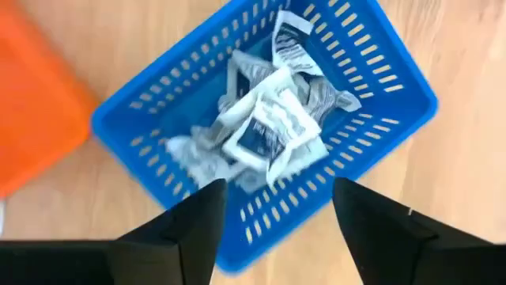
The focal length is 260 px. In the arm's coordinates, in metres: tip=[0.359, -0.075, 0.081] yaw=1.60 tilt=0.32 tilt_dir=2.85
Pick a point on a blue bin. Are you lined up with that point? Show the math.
Blue bin: pixel (164, 102)
Going straight down, the gripper lands at: (262, 168)
Error right in the image ~ -0.062 m
Error up in the image ~ 0.041 m
Image right, in the arm's axes = (cos(yaw), sin(yaw)) = (cos(1.60), sin(1.60)) = (-0.029, 1.000)
Image up, in the arm's axes = (-sin(yaw), cos(yaw)) = (-1.000, -0.029)
Move = error right * image right + error up * image up = -0.062 * (-0.029, 1.000) + 0.041 * (-1.000, -0.029) = (-0.039, -0.063) m
New position = tip + move = (0.359, -0.075) + (-0.039, -0.063) = (0.320, -0.138) m
Distance to move = sqrt((-0.039)**2 + (-0.063)**2) = 0.074 m
Lined up (within 0.02 m)? 0.074 >= 0.02, so no
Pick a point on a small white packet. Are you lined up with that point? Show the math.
Small white packet: pixel (292, 27)
Going straight down, the gripper lands at: (262, 168)
Error right in the image ~ 0.020 m
Error up in the image ~ 0.089 m
Image right, in the arm's axes = (cos(yaw), sin(yaw)) = (cos(1.60), sin(1.60)) = (-0.029, 1.000)
Image up, in the arm's axes = (-sin(yaw), cos(yaw)) = (-1.000, -0.029)
Move = error right * image right + error up * image up = 0.020 * (-0.029, 1.000) + 0.089 * (-1.000, -0.029) = (-0.090, 0.017) m
New position = tip + move = (0.359, -0.075) + (-0.090, 0.017) = (0.269, -0.058) m
Distance to move = sqrt((-0.090)**2 + 0.017**2) = 0.092 m
Lined up (within 0.02 m)? 0.092 >= 0.02, so no
